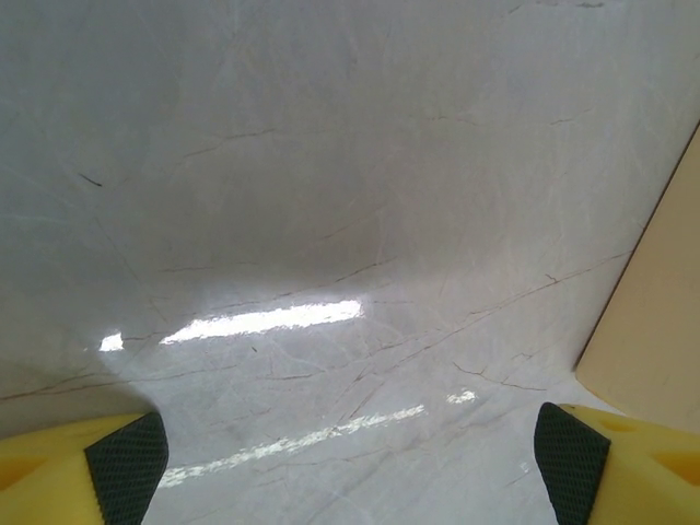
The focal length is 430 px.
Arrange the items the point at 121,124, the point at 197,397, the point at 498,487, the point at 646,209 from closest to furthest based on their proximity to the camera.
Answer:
1. the point at 121,124
2. the point at 197,397
3. the point at 646,209
4. the point at 498,487

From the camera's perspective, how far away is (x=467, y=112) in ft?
0.323

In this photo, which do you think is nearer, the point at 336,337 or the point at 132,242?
the point at 132,242

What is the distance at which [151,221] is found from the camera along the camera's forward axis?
75mm

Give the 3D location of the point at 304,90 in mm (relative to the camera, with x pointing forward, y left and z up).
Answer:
(79, 7, 32)

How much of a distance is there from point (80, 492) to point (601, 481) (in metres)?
0.085

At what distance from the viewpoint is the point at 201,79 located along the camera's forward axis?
70 mm

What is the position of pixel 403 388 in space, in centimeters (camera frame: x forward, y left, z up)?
(12.6, -1.7, -3.7)

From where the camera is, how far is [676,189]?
0.151 metres

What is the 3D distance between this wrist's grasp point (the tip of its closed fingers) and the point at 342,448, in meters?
0.035

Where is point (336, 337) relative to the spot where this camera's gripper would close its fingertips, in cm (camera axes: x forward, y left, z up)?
(1.3, 0.3, 1.7)

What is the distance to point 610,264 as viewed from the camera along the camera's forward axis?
0.511 ft

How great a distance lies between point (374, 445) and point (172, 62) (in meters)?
0.113

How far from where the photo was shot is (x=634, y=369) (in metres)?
0.149

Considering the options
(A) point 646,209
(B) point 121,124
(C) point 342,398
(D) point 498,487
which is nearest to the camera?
(B) point 121,124

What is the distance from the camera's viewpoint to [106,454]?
2.91 inches

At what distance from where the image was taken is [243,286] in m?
0.088

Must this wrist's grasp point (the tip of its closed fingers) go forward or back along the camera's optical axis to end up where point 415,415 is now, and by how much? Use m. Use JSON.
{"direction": "forward", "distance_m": 0.040}

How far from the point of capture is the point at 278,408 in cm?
10.5

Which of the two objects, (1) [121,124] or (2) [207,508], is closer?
(1) [121,124]

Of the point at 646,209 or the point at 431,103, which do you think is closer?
the point at 431,103

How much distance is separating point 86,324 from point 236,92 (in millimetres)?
49

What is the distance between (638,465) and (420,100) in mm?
76

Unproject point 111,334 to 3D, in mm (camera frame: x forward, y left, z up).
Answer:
(79, 43, -13)

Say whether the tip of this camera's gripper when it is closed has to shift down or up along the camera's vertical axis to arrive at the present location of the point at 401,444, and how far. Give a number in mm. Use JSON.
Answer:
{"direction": "down", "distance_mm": 22}

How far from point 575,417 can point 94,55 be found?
101 mm
